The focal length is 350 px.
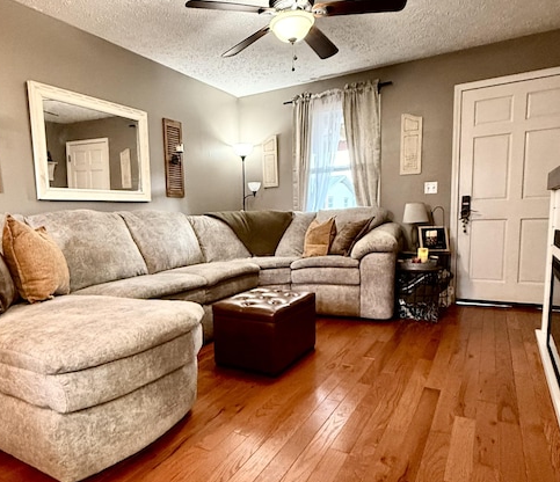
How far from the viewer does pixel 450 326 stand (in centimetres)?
307

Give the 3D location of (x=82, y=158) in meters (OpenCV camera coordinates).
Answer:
(-1.66, -0.70, 2.80)

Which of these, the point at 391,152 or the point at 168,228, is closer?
the point at 168,228

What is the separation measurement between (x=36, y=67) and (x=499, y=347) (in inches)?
151

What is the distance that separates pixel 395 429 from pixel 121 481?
3.69 ft

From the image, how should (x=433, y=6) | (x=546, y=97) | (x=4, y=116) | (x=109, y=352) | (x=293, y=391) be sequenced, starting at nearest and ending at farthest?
1. (x=109, y=352)
2. (x=293, y=391)
3. (x=4, y=116)
4. (x=433, y=6)
5. (x=546, y=97)

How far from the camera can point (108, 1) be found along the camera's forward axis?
2370mm

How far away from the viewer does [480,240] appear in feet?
12.3

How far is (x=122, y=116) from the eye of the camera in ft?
10.1

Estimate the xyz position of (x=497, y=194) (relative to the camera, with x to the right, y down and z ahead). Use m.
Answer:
(2.09, -0.46, 3.67)

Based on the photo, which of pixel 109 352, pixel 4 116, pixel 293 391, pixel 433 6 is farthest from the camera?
pixel 433 6

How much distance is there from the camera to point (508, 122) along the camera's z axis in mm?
3590

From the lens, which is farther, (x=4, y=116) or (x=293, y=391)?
(x=4, y=116)

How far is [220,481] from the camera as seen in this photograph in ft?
4.10

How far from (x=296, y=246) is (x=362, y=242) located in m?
0.94

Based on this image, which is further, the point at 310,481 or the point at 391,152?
the point at 391,152

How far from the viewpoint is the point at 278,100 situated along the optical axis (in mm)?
4549

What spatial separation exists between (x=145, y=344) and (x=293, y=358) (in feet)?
3.77

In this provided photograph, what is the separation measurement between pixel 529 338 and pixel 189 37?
3.55 meters

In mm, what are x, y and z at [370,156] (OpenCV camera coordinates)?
(997, -953, 4111)

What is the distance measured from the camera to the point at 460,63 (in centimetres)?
371

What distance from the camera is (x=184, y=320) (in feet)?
4.93

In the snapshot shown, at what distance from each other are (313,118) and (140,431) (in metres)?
3.85
